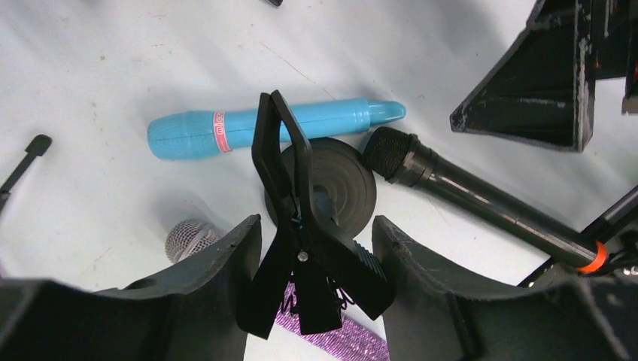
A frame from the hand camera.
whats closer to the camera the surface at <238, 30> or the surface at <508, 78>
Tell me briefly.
The surface at <508, 78> is closer.
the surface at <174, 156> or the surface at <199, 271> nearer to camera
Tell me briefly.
The surface at <199, 271> is in front.
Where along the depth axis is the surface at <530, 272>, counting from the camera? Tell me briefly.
It's about 0.331 m away.
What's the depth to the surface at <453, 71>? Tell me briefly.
I'd estimate 0.318 m.
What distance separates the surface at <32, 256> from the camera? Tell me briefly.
It's 0.335 m away.
